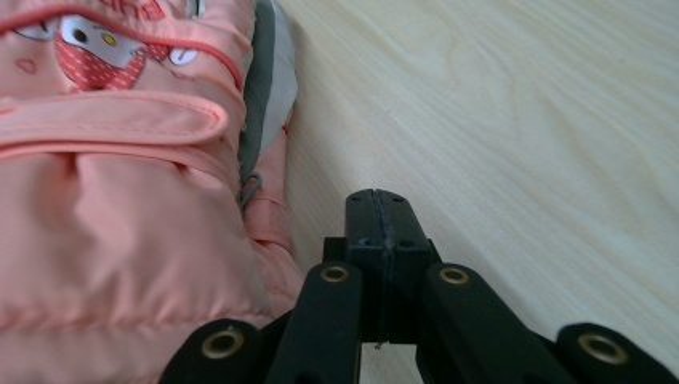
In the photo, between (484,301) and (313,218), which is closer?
(484,301)

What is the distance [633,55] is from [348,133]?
0.134 metres

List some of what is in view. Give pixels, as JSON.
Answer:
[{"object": "glove", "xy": [119, 200]}]

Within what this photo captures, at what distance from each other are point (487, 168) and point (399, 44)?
3.29 inches

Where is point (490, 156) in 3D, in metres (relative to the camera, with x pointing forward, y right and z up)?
(0.151, 0.066, 0.016)

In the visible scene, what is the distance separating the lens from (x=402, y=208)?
93 millimetres

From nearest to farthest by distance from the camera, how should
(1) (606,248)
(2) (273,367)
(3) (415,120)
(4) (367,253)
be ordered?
(2) (273,367) → (4) (367,253) → (1) (606,248) → (3) (415,120)

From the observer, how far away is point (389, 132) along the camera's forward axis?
0.165 metres

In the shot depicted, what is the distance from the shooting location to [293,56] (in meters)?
0.189

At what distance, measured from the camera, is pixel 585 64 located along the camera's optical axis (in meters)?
0.160

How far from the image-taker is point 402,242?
0.077 meters

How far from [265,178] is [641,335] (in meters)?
0.152

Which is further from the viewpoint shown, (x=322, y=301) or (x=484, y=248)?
(x=484, y=248)

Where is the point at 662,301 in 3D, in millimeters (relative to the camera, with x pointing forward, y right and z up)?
(120, 112, -38)

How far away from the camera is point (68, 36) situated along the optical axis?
5.78 inches

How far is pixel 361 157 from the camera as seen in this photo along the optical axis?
0.532 feet

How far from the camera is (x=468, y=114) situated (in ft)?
0.528

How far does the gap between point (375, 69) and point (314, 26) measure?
51 millimetres
